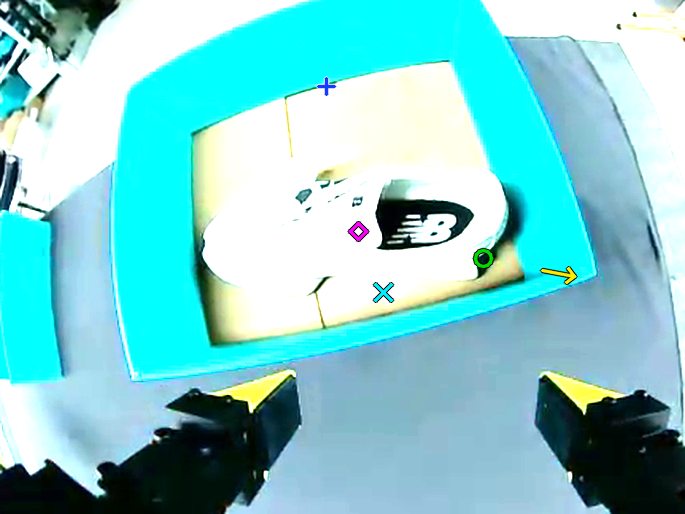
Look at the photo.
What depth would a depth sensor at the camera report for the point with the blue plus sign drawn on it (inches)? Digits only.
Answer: 14.8
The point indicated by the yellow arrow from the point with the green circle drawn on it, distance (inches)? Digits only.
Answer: 5.4
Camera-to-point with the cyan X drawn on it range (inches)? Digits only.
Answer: 13.0
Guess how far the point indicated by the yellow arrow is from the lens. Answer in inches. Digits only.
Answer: 6.8
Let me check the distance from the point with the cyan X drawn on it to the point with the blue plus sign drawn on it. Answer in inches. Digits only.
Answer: 10.1
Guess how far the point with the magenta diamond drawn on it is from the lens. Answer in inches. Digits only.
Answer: 8.9
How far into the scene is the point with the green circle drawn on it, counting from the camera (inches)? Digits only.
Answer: 12.2
